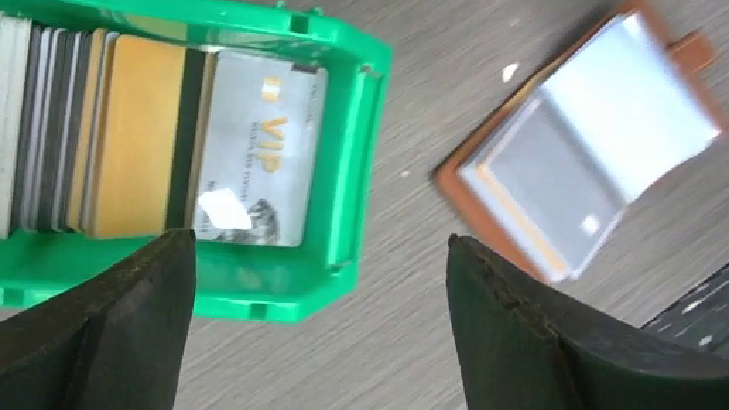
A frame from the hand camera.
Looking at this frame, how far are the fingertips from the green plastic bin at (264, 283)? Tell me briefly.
The green plastic bin at (264, 283) is located 11.4 centimetres from the end effector's fingertips.
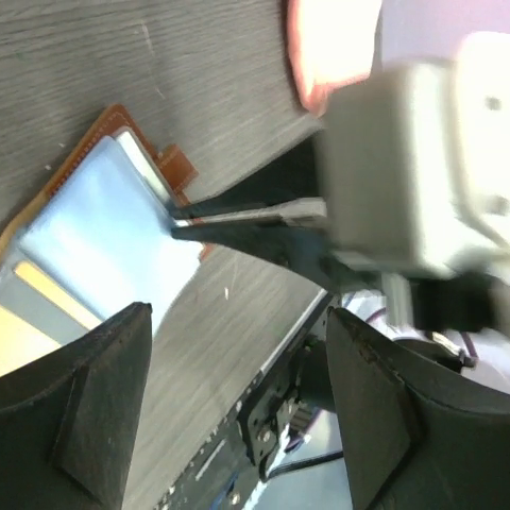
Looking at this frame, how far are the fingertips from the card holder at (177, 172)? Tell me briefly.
The card holder at (177, 172) is located 12.8 centimetres from the end effector's fingertips.
